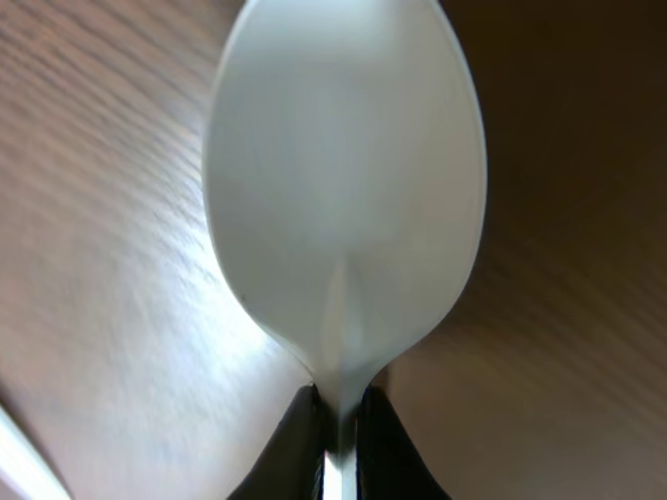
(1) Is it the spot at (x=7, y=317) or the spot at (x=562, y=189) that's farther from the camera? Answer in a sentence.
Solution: Depth comparison of the spot at (x=7, y=317) and the spot at (x=562, y=189): the farther is the spot at (x=7, y=317).
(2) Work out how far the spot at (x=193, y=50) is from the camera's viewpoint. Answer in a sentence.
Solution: The distance from the camera to the spot at (x=193, y=50) is 7.9 centimeters.
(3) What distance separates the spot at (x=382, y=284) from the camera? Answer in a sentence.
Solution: Looking through the camera, the spot at (x=382, y=284) is about 9.6 centimeters away.
